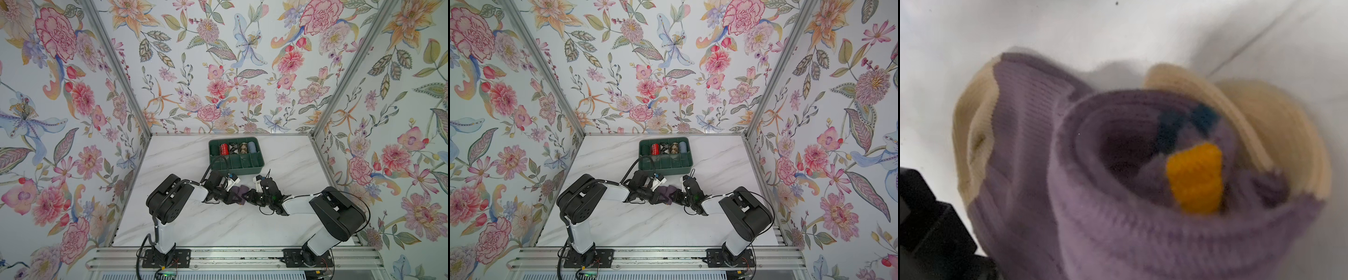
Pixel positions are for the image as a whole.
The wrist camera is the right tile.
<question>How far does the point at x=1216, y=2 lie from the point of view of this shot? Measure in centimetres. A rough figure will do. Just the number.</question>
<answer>9</answer>
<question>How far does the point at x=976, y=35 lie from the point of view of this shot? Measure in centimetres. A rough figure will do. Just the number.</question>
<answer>22</answer>
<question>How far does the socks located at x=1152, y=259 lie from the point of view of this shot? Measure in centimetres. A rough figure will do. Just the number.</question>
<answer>6</answer>
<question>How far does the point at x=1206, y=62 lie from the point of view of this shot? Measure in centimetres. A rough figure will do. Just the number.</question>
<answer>10</answer>
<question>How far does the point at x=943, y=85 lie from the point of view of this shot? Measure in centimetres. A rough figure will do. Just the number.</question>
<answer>28</answer>
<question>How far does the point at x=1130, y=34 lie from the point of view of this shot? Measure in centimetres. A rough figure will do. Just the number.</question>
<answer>12</answer>
